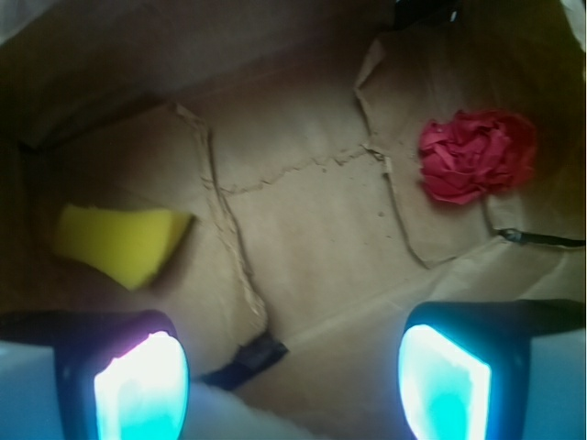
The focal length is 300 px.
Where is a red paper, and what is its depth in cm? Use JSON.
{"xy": [477, 155], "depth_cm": 16.9}
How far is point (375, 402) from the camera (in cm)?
18.2
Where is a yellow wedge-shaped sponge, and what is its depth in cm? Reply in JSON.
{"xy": [119, 244], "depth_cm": 16.6}
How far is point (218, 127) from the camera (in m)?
0.202
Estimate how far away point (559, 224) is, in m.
0.150
